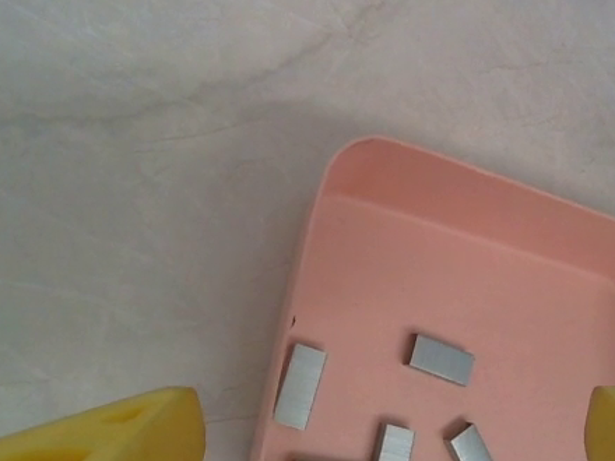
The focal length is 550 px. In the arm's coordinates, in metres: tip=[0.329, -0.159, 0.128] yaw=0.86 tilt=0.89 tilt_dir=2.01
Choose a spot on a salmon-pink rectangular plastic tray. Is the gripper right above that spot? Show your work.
Salmon-pink rectangular plastic tray: at (510, 291)
Spot straight below the gripper: (260, 409)
Offset right in the picture ~ 0.108 m
Offset up in the picture ~ 0.047 m
Picture right, in the arm's axes = (cos(yaw), sin(yaw)) = (cos(0.86), sin(0.86)) = (0.652, 0.758)
Picture up, in the arm's axes = (-sin(yaw), cos(yaw)) = (-0.758, 0.652)
Move = offset right * picture right + offset up * picture up = 0.108 * (0.652, 0.758) + 0.047 * (-0.758, 0.652) = (0.035, 0.113) m
Goal = tip + move = (0.329, -0.159) + (0.035, 0.113) = (0.364, -0.046) m
Distance to move = sqrt(0.035**2 + 0.113**2) = 0.118 m
Lined up (within 0.02 m)? 0.118 >= 0.02, so no
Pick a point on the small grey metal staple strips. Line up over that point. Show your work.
Small grey metal staple strips: at (442, 359)
Spot straight below the gripper: (260, 409)
Offset right in the picture ~ 0.071 m
Offset up in the picture ~ 0.017 m
Picture right, in the arm's axes = (cos(yaw), sin(yaw)) = (cos(0.86), sin(0.86)) = (0.652, 0.758)
Picture up, in the arm's axes = (-sin(yaw), cos(yaw)) = (-0.758, 0.652)
Move = offset right * picture right + offset up * picture up = 0.071 * (0.652, 0.758) + 0.017 * (-0.758, 0.652) = (0.033, 0.065) m
Goal = tip + move = (0.329, -0.159) + (0.033, 0.065) = (0.362, -0.094) m
Distance to move = sqrt(0.033**2 + 0.065**2) = 0.073 m
Lined up already (within 0.02 m)? 0.073 >= 0.02, so no
